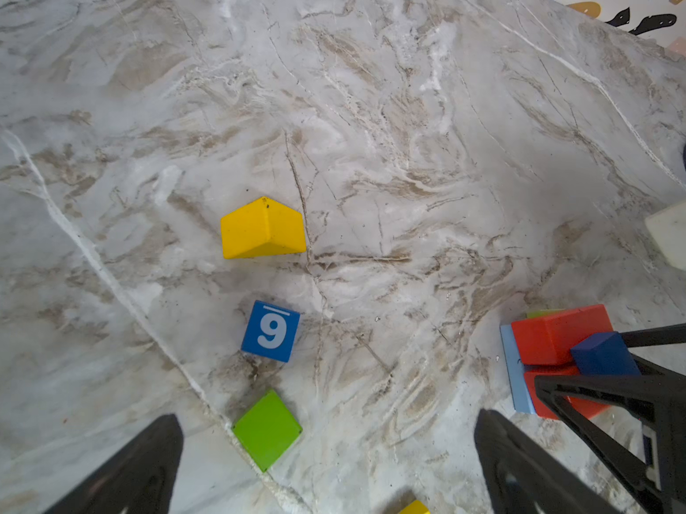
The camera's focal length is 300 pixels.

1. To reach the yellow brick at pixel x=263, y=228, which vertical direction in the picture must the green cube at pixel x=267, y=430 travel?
up
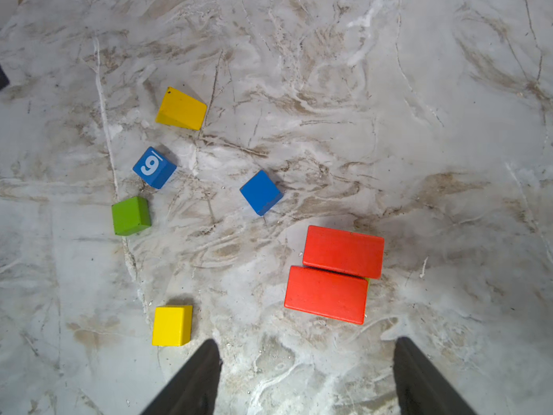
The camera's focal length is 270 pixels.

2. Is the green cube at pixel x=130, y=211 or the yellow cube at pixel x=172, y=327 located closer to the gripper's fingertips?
the yellow cube
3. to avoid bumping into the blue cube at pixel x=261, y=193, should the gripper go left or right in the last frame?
right
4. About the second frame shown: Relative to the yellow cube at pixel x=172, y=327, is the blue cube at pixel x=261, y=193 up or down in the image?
up
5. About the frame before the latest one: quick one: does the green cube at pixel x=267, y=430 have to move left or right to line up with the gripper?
right
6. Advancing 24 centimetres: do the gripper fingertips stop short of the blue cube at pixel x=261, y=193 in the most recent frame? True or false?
false
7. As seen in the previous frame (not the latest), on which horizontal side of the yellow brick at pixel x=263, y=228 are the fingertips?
right
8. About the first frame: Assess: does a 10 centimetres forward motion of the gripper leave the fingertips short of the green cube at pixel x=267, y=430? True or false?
false
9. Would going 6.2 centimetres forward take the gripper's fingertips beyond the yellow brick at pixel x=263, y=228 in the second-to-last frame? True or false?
false
